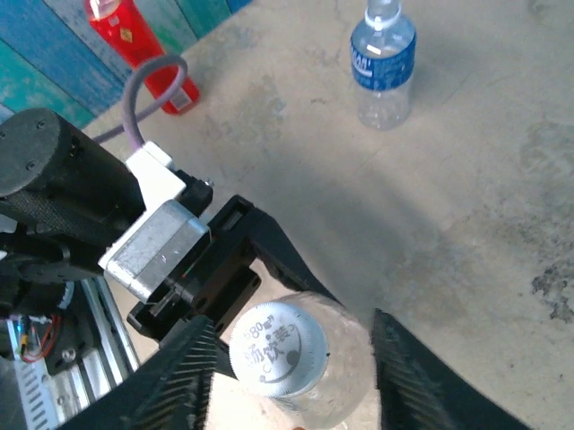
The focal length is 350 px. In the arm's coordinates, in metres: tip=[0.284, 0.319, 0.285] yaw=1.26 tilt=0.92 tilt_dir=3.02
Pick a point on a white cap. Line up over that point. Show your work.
White cap: pixel (278, 345)
Going straight down, the gripper lands at: (305, 337)
Error right in the picture ≈ -0.009 m
Error up in the picture ≈ -0.002 m
Picture right, in the arm's axes = (cos(yaw), sin(yaw)) = (cos(1.26), sin(1.26)) = (0.306, 0.952)
Picture up, in the arm's axes = (-sin(yaw), cos(yaw)) = (-0.952, 0.306)
Move = error right × picture right + error up × picture up = -0.009 × (0.306, 0.952) + (-0.002) × (-0.952, 0.306) = (-0.001, -0.009) m
New position = tip + move = (0.284, 0.319) + (-0.001, -0.009) = (0.283, 0.310) m
Length of the move = √((-0.001)² + (-0.009)²) = 0.009 m
Lined up to begin with (within 0.02 m)? 0.009 < 0.02, so yes
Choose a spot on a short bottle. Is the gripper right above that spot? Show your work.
Short bottle: pixel (383, 39)
Going straight down, the gripper lands at: (305, 337)
Error right in the picture ≈ 0.051 m
Error up in the picture ≈ 0.270 m
Picture right, in the arm's axes = (cos(yaw), sin(yaw)) = (cos(1.26), sin(1.26)) = (0.306, 0.952)
Picture up, in the arm's axes = (-sin(yaw), cos(yaw)) = (-0.952, 0.306)
Move = error right × picture right + error up × picture up = 0.051 × (0.306, 0.952) + 0.270 × (-0.952, 0.306) = (-0.241, 0.131) m
New position = tip + move = (0.284, 0.319) + (-0.241, 0.131) = (0.043, 0.450) m
Length of the move = √((-0.241)² + 0.131²) = 0.274 m
Lined up (within 0.02 m)? 0.274 ≥ 0.02, so no
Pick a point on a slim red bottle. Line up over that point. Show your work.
Slim red bottle: pixel (117, 20)
Going straight down, the gripper lands at: (305, 337)
Error right in the picture ≈ -0.228 m
Error up in the picture ≈ 0.344 m
Picture right, in the arm's axes = (cos(yaw), sin(yaw)) = (cos(1.26), sin(1.26)) = (0.306, 0.952)
Picture up, in the arm's axes = (-sin(yaw), cos(yaw)) = (-0.952, 0.306)
Move = error right × picture right + error up × picture up = -0.228 × (0.306, 0.952) + 0.344 × (-0.952, 0.306) = (-0.397, -0.112) m
New position = tip + move = (0.284, 0.319) + (-0.397, -0.112) = (-0.113, 0.207) m
Length of the move = √((-0.397)² + (-0.112)²) = 0.412 m
Lined up to begin with (within 0.02 m)? 0.412 ≥ 0.02, so no
